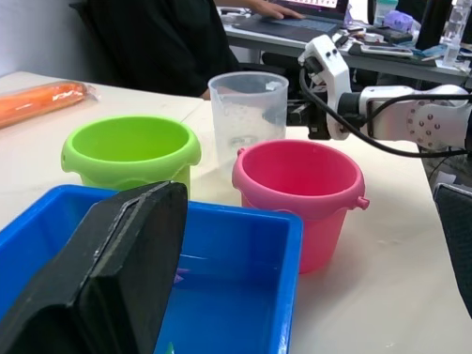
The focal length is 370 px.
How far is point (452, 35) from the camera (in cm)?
104.9
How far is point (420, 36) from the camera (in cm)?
112.3
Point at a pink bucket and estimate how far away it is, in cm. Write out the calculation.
Position in the image: (305, 178)
Edge pixels: (264, 143), (340, 232)
Size in the image = √((340 − 264)² + (232 − 143)²) = 117 px
Real size ≈ 11.6 cm
Distance = focal length × real size / size in the image = 370 × 11.6 / 117 = 36.7 cm
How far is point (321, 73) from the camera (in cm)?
42.9
